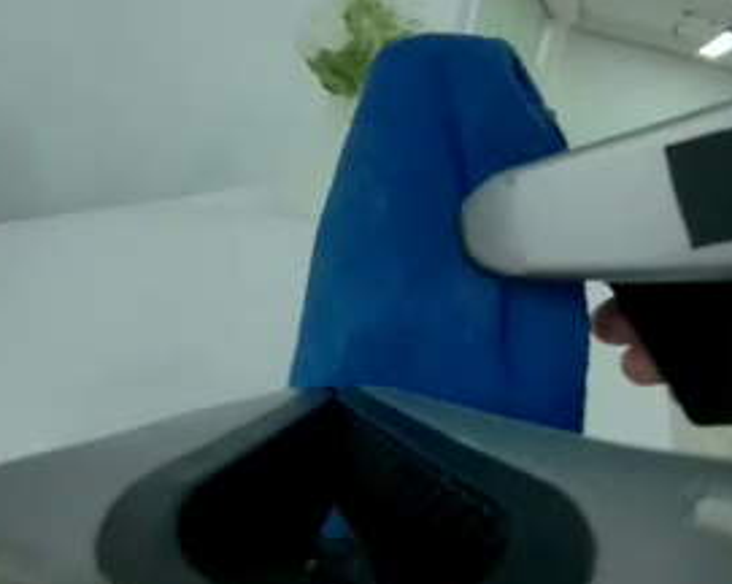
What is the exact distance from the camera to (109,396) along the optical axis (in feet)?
0.733

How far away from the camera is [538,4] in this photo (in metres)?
3.232

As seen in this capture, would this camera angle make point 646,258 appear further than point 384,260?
No

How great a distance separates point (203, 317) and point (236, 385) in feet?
0.247

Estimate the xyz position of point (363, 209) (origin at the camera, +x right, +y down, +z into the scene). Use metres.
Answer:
(-0.001, -0.024, 0.120)

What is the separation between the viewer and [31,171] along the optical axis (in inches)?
17.44

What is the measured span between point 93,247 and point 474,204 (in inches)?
15.28

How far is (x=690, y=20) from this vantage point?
3019mm

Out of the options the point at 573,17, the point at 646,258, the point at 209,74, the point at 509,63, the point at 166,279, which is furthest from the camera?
the point at 573,17

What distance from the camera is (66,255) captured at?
1.063ft

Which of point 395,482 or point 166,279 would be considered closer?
point 395,482

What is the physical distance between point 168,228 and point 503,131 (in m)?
0.413

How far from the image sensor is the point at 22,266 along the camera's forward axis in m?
0.291

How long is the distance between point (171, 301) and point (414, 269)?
0.263m

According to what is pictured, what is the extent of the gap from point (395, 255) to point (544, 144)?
5.1cm

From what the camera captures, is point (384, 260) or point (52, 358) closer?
point (384, 260)

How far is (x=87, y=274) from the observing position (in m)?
0.313

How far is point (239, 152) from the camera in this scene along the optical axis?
78.1 centimetres

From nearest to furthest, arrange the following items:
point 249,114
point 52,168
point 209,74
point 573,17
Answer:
1. point 52,168
2. point 209,74
3. point 249,114
4. point 573,17

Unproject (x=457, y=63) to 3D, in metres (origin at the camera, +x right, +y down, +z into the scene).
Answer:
(0.028, -0.064, 0.103)

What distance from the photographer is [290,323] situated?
0.335 metres

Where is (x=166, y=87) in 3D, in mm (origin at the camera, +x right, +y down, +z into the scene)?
(-332, -325, 561)

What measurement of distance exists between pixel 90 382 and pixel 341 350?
0.642ft
